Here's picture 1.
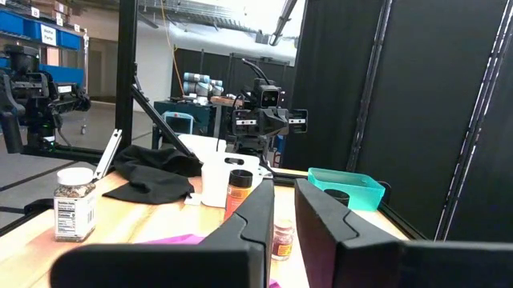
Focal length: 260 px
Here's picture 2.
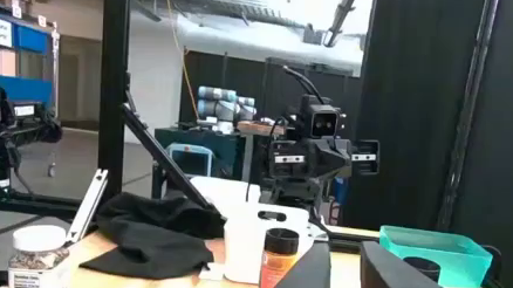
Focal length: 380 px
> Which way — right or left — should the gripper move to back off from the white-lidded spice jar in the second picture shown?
Right.
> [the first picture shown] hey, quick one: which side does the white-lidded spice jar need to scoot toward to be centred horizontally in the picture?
Right.
